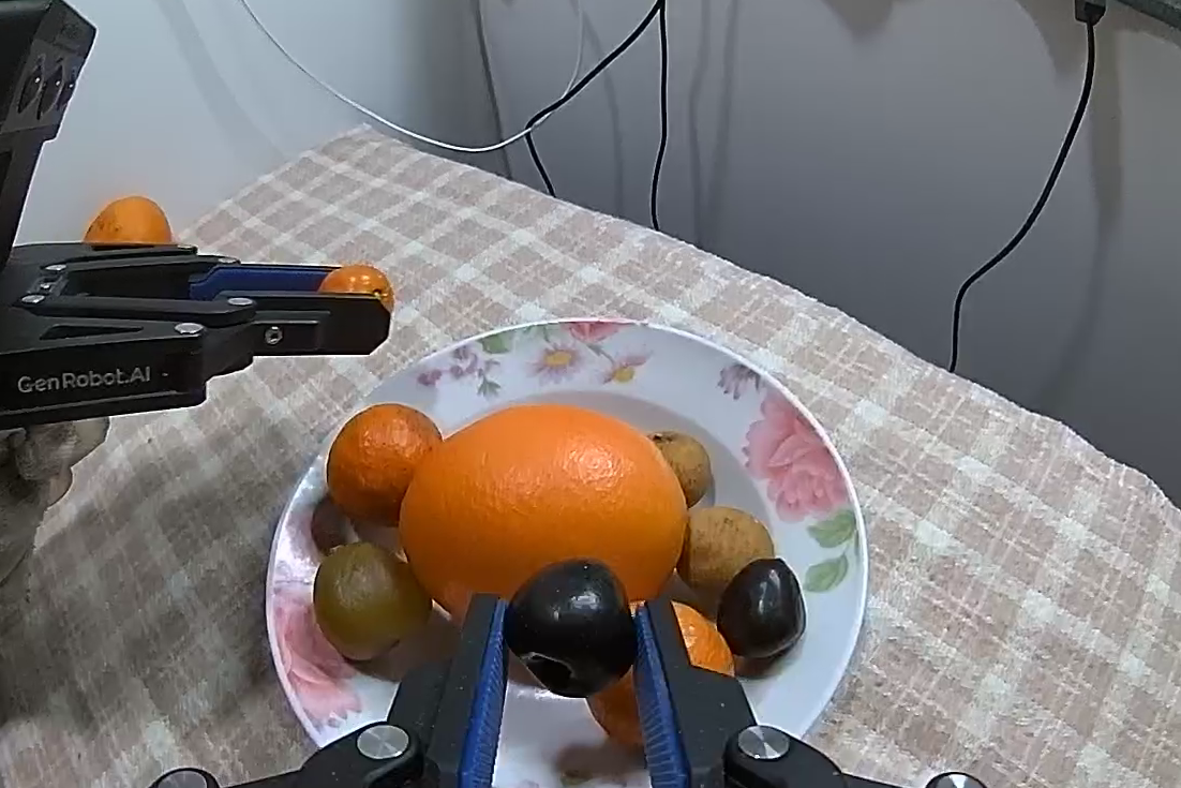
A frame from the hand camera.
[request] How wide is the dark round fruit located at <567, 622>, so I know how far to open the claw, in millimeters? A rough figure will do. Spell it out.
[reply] Twenty-one millimetres
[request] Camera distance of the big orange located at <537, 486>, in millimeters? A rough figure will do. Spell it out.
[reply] One hundred fifty-seven millimetres
